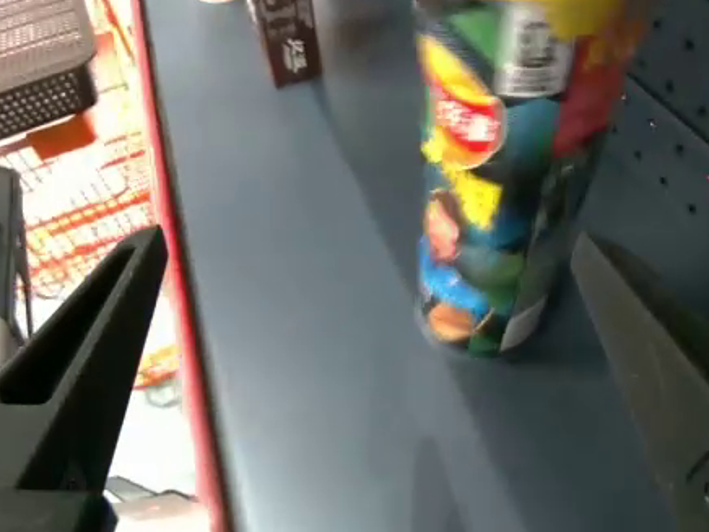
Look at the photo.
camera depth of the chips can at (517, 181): 18 cm
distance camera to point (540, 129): 17 cm
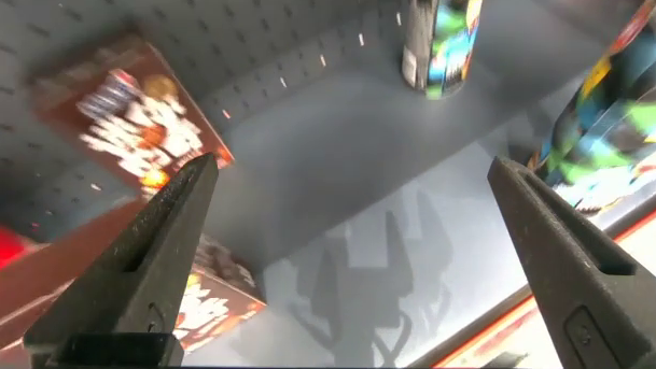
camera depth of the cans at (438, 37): 30 cm
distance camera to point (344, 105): 36 cm
